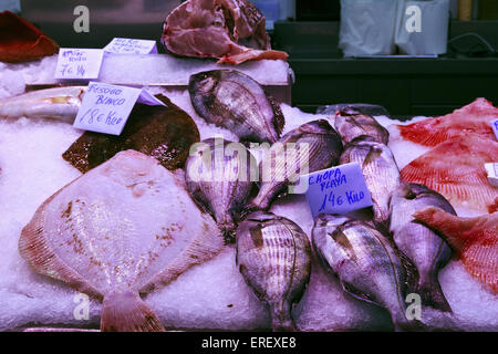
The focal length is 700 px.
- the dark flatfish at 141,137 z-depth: 1541 mm
